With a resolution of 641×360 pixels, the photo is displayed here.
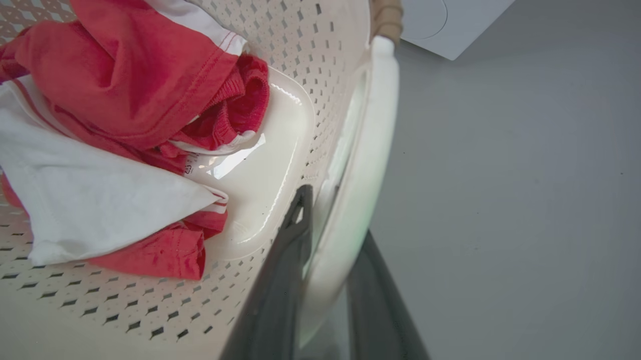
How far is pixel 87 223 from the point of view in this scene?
16.2cm

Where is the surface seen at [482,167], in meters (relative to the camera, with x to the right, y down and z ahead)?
(0.290, -0.019, 0.436)

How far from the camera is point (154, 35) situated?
193 millimetres

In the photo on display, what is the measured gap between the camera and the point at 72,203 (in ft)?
0.52

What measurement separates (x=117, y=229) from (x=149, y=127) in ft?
0.27

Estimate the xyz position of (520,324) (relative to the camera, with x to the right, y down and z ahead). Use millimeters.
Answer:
(320, 234, 379)

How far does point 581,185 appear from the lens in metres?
0.44

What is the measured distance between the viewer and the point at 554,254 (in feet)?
1.38

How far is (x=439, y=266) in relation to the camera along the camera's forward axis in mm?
410

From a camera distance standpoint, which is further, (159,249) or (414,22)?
(414,22)

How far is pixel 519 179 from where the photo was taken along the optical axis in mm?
436

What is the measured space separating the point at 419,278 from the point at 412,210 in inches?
4.40

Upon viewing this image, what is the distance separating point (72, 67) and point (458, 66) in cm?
54.3

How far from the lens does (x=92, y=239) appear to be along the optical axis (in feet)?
0.53

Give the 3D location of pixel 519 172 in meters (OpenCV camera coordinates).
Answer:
(0.361, -0.010, 0.437)

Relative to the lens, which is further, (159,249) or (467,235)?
(467,235)

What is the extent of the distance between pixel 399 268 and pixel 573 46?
1.891 ft

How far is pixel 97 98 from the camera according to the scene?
175mm

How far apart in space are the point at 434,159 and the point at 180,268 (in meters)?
0.41

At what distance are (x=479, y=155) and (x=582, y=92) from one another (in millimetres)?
268

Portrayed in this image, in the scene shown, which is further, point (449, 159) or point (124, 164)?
point (449, 159)
